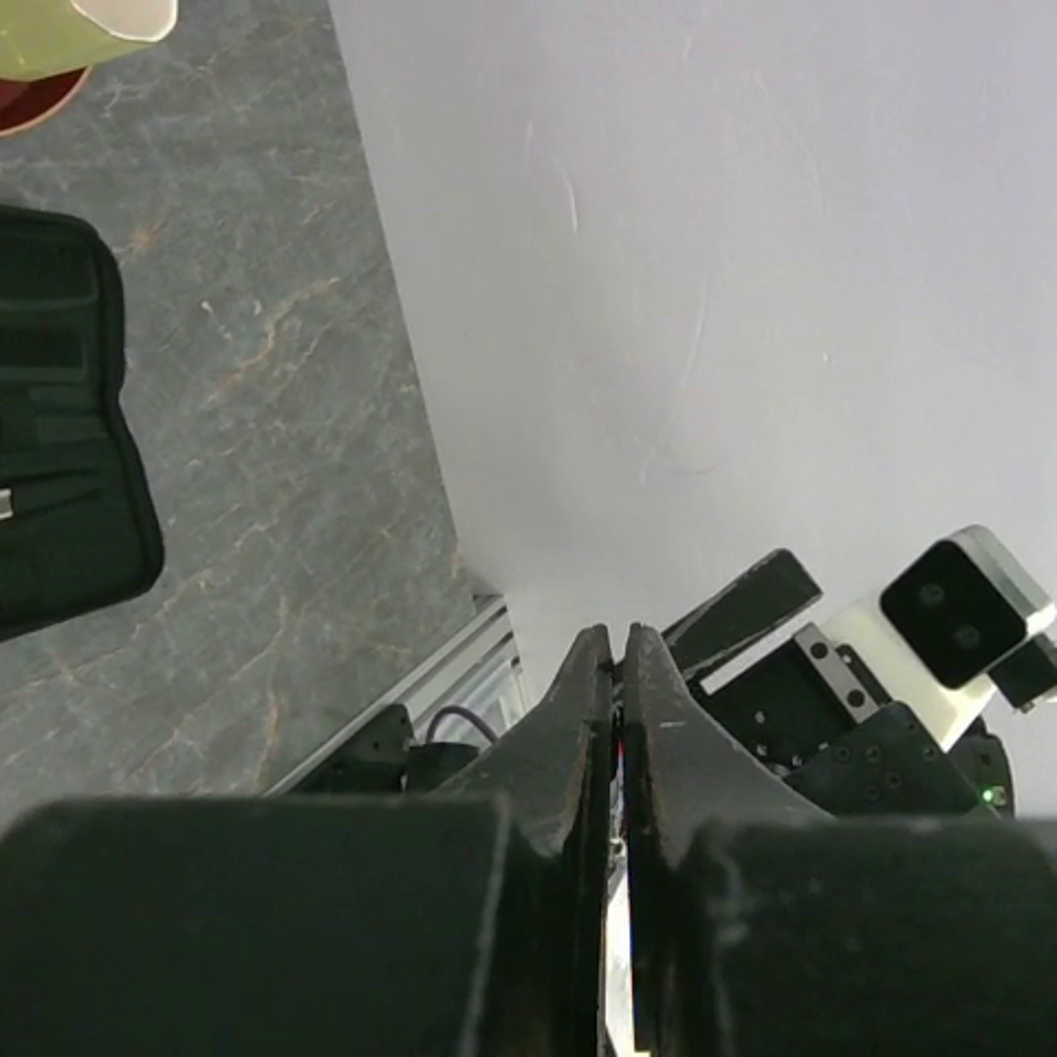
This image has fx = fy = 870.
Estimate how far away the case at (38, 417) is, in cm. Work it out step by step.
True size ≈ 21.6 cm
Endpoints: (38, 214), (38, 626)
Apparent size = 626 − 214 = 412 px
Distance = focal length × true size / apparent size = 870 × 21.6 / 412 = 45.6 cm
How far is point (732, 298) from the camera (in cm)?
74.0
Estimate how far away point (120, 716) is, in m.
0.494
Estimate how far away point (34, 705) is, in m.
0.448
